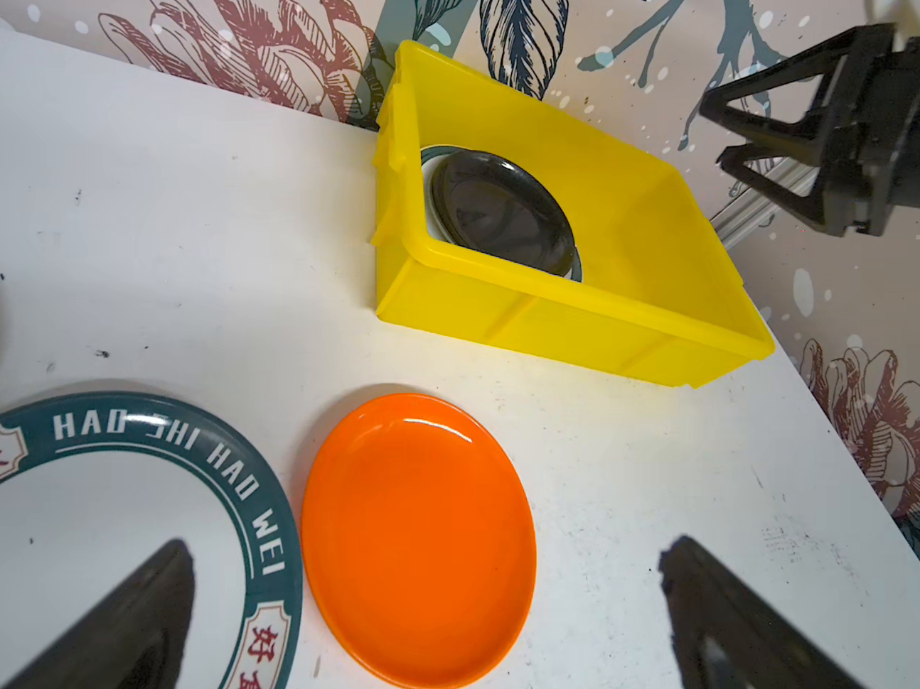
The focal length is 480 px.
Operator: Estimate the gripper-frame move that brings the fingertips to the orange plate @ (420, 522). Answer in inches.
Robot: left by 0.1 in, then down by 6.5 in, then forward by 5.5 in
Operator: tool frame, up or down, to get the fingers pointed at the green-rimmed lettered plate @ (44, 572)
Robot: down
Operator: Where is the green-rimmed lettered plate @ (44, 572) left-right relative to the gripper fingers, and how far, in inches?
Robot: left by 6.5 in
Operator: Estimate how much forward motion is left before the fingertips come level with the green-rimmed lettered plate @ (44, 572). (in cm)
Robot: 7.1 cm
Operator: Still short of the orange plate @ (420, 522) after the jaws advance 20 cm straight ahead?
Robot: no
